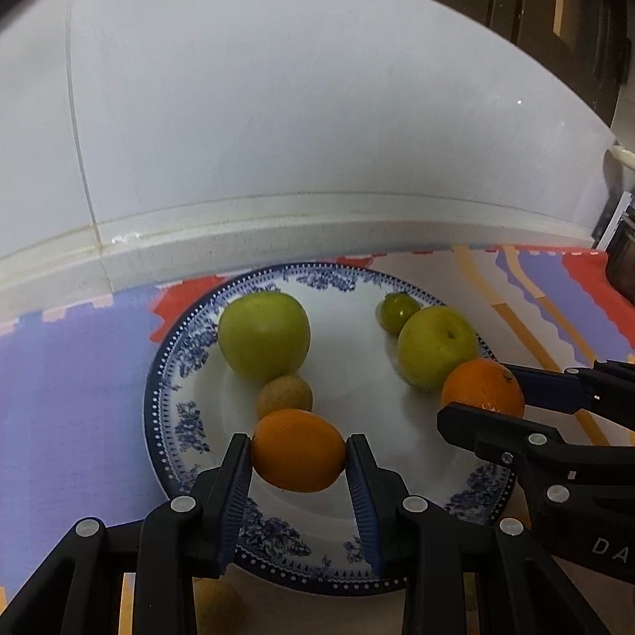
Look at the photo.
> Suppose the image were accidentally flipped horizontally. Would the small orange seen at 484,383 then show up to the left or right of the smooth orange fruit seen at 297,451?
left
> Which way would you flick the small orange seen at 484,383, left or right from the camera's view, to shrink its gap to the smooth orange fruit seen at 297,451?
left
